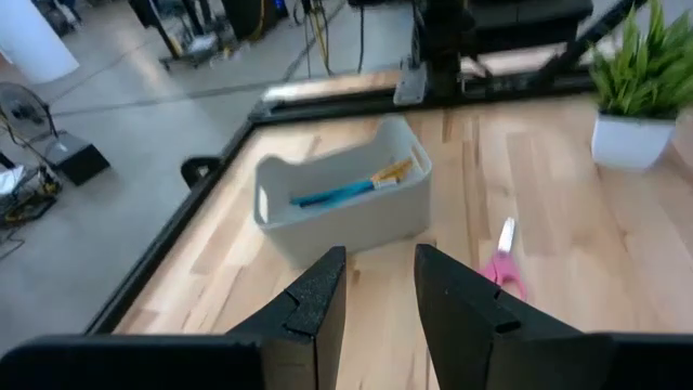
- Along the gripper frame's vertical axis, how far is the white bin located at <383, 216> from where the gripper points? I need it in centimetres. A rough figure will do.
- In the end effector's frame, the vertical correction needed to align with the white bin located at <383, 216> is 9 centimetres down.
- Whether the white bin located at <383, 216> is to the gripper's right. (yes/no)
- Yes
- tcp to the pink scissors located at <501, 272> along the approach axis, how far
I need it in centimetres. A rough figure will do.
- Approximately 20 centimetres.
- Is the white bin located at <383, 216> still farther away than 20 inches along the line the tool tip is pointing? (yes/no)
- No
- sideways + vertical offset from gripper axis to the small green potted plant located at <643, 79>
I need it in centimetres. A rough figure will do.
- Move 27 centimetres right and 5 centimetres up.
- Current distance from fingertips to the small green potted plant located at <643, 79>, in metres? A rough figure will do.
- I estimate 0.37 metres.
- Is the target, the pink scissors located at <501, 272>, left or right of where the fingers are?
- Right, that's it.
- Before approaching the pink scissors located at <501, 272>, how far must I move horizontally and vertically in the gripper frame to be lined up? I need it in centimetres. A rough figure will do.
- It's 14 centimetres right and 13 centimetres down in the gripper's frame.
